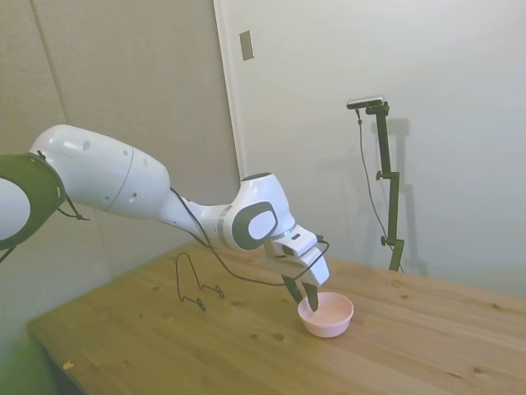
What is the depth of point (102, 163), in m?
0.440
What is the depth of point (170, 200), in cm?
62.0
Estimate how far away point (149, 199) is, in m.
0.486
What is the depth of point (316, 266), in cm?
66.2
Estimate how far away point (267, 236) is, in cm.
63.1
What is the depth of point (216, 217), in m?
0.652
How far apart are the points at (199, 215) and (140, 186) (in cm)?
22.2
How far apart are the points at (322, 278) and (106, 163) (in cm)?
45.9
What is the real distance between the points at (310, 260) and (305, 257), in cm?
1.1
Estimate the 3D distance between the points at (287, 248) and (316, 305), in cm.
17.4
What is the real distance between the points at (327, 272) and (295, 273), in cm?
7.9
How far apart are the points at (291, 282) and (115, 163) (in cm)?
50.5
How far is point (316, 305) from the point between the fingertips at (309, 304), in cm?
4.3
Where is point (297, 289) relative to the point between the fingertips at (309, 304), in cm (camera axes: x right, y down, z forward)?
-2.8, -3.3, 1.7
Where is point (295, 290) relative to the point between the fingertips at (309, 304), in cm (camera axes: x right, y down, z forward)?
-3.2, -3.2, 1.4
